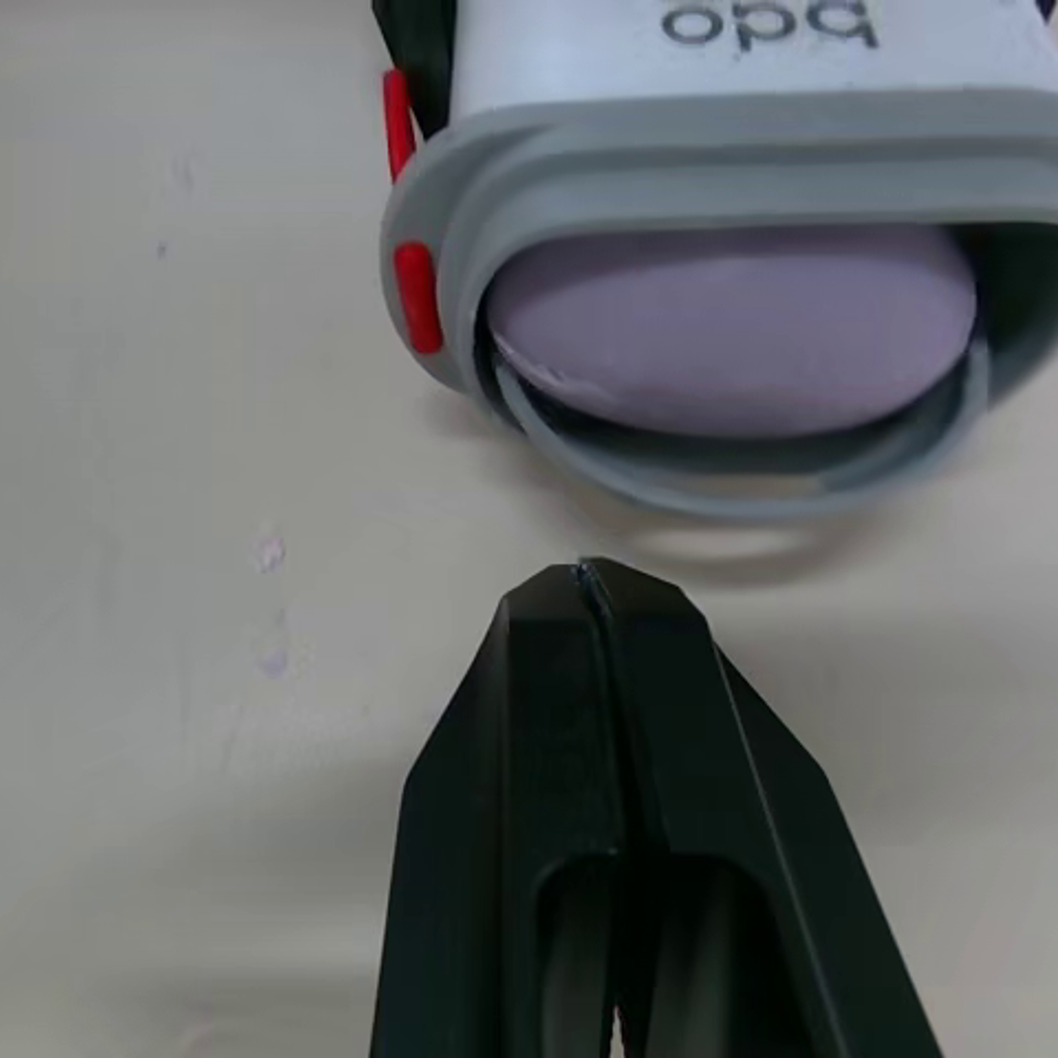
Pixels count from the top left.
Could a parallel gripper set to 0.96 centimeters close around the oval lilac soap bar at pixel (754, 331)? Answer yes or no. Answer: No.
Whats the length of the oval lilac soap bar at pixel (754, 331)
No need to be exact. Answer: I make the oval lilac soap bar at pixel (754, 331) about 5 centimeters.
